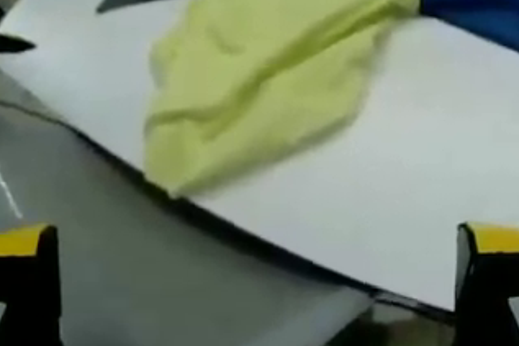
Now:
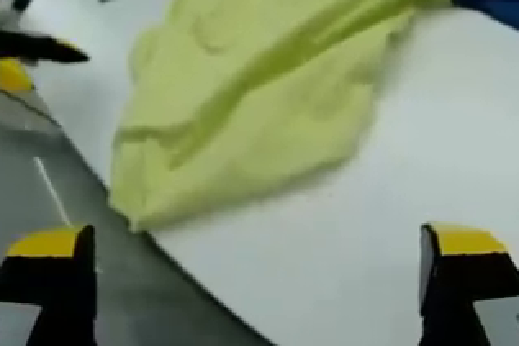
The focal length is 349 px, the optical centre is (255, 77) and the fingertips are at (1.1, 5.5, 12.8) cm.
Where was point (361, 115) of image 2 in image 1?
[357, 92]
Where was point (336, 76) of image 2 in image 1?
[338, 65]
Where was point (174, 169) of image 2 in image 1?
[208, 142]
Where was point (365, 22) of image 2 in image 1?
[356, 27]
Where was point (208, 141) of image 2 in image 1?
[236, 119]
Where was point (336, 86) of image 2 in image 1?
[338, 72]
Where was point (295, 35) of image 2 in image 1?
[301, 38]
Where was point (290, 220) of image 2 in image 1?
[309, 170]
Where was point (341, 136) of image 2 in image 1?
[343, 107]
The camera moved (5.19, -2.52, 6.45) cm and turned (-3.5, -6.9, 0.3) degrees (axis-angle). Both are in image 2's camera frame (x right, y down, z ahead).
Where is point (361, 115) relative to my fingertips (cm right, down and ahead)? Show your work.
Match in image 1: (357, 92)
Lens distortion: small
Corrected for the turn = (357, 92) rotated by (3.5, 6.9, -0.3) degrees = (404, 70)
Parallax in y = 70 − 115 = -45 px
Pixels from centre = 70 − 77 = -7 px
Depth = (focal length × move down − pixels from centre × move ahead) / parallax = (349 × (-2.52) − (-7) × 6.45) / (-45) = (-879.48 − (-45.15)) / (-45) = -834.33 / (-45) = 18.5 cm
Right of the camera ≈ 5.8 cm
Down from the camera ≈ 2.1 cm
Offset = (right, down, depth) − fingertips = (5.8, 2.1, 18.5) − (1.1, 5.5, 12.8) = (4.7, -3.4, 5.7) cm
If I closed now, would that point be between the fingertips? no
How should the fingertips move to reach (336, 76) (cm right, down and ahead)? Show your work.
Match in image 1: (338, 65)
Lens distortion: small
Corrected for the turn = (338, 65) rotated by (3.5, 6.9, -0.3) degrees = (384, 42)
Parallax in x = 384 − 336 = 48 px
Pixels from centre = 384 − 255 = 129 px
Depth = (focal length × move right − pixels from centre × move ahead) / parallax = (349 × 5.19 − 129 × 6.45) / 48 = (1811.31 − 832.05) / 48 = 979.26 / 48 = 20.4 cm
Right of the camera = (x − centre x) × depth / focal length = (336 − 255) × 20.4 / 349 = 4.7 cm
Down from the camera = (y − centre y) × depth / focal length = (76 − 77) × 20.4 / 349 = -0.1 cm
Offset = (right, down, depth) − fingertips = (4.7, -0.1, 20.4) − (1.1, 5.5, 12.8) = (3.6, -5.6, 7.6) cm
If I closed now, would that point be between the fingertips? no
